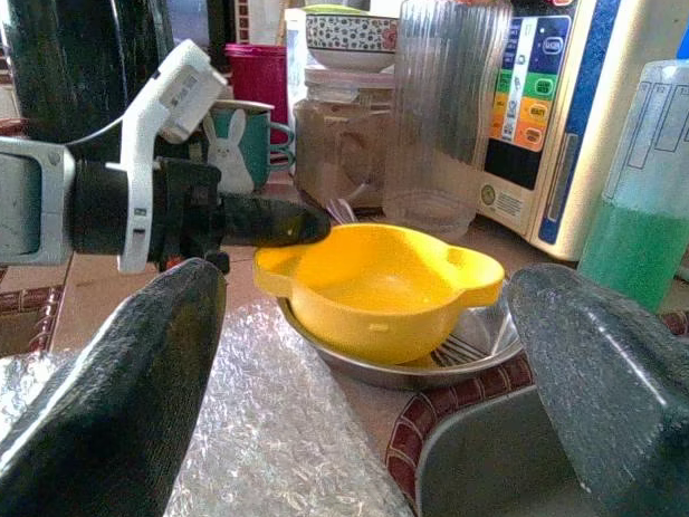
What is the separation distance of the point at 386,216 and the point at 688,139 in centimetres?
26.9

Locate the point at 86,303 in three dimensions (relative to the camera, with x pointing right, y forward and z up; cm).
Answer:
(-18.2, 31.3, -3.1)

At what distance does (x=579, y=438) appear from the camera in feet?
0.241

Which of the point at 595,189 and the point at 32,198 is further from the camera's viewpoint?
the point at 595,189

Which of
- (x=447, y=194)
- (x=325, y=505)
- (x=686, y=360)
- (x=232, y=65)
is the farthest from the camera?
(x=232, y=65)

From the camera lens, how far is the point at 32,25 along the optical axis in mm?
371

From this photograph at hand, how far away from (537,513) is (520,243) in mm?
227

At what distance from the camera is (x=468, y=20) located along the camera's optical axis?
1.176 feet

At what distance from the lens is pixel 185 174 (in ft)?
0.742

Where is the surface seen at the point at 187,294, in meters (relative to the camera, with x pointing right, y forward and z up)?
(-0.028, 0.080, -0.006)

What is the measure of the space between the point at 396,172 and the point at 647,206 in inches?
8.66

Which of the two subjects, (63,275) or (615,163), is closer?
(615,163)

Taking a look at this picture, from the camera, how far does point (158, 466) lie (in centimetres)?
6.6

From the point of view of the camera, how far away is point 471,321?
31.6 cm

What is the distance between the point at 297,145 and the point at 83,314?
0.965 ft

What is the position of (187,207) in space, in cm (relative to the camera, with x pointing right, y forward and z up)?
(-8.1, 22.8, 2.7)

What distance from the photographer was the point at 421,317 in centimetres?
23.3

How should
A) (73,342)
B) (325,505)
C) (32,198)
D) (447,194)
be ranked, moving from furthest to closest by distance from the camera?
(447,194), (73,342), (32,198), (325,505)

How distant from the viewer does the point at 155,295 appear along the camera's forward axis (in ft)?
0.248

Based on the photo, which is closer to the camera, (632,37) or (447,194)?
(632,37)

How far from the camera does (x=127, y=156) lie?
0.699 ft

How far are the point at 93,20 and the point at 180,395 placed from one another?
1.400 feet

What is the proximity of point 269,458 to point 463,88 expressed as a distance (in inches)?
13.18
